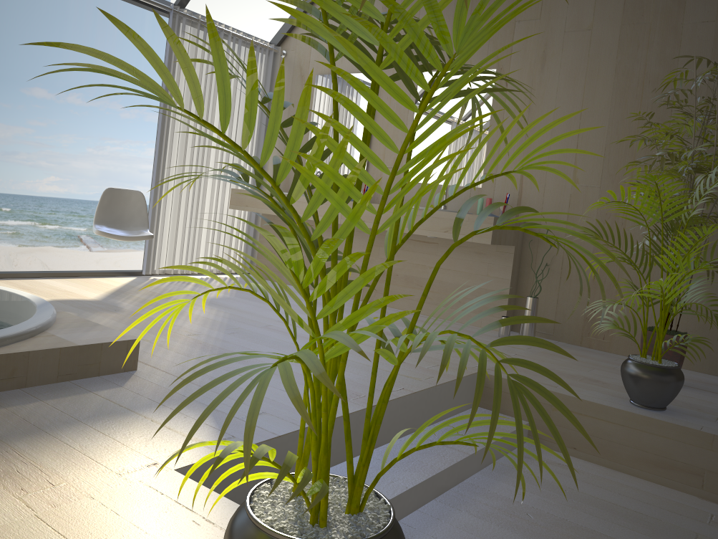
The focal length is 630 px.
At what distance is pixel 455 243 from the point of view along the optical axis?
98 centimetres

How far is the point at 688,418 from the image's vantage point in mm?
2760

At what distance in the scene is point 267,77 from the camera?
18.4ft

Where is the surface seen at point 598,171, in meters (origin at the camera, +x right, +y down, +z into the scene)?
(1.57, -0.64, 4.11)

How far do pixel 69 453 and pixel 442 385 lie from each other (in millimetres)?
1607

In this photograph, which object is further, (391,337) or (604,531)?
(391,337)

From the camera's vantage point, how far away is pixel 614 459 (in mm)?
2790

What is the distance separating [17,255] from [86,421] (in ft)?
44.2

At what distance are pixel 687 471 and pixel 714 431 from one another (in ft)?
0.63

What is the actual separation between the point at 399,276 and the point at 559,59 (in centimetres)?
192

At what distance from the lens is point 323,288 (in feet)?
2.73

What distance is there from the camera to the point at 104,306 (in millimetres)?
3650

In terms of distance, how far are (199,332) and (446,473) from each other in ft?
4.97

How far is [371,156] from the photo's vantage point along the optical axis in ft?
2.73

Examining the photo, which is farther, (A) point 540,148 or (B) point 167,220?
(B) point 167,220

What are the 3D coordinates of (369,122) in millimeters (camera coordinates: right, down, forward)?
(14, -187, 797)

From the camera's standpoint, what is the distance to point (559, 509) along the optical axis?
2341mm

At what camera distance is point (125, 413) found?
2.02m

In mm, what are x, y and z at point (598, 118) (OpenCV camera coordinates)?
(1567, -987, 4106)

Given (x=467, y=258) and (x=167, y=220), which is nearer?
(x=467, y=258)

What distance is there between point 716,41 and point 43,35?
13548 millimetres

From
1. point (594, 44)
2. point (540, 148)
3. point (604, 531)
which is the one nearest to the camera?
point (540, 148)

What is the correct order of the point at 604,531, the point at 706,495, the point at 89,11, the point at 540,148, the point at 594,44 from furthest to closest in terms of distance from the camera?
the point at 89,11 → the point at 594,44 → the point at 706,495 → the point at 604,531 → the point at 540,148
